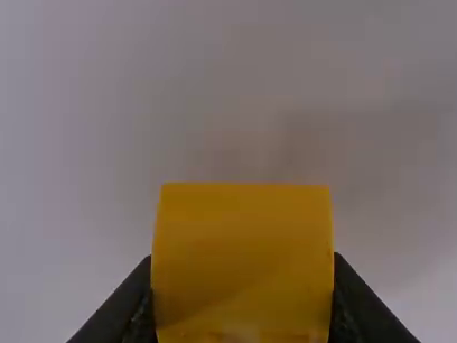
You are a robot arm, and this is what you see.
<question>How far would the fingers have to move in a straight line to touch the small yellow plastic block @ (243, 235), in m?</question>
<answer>0.023 m</answer>
